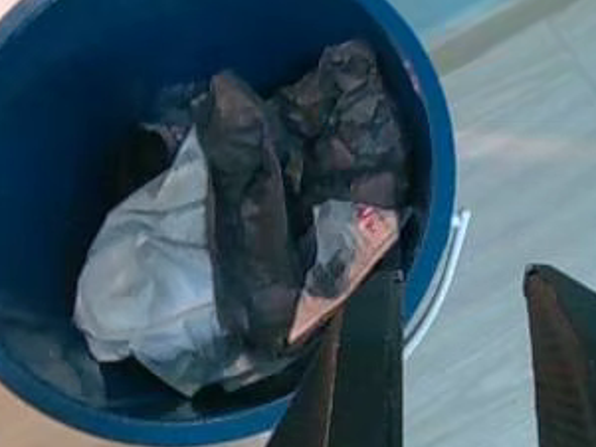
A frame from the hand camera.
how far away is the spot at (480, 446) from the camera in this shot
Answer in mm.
about 668 mm
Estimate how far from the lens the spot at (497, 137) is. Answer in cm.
about 74.1 cm
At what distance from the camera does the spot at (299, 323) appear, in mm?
about 558 mm
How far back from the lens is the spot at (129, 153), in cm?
about 61.9 cm
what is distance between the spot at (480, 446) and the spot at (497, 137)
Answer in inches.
about 11.0 in
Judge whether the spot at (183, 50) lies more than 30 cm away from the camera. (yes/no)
yes
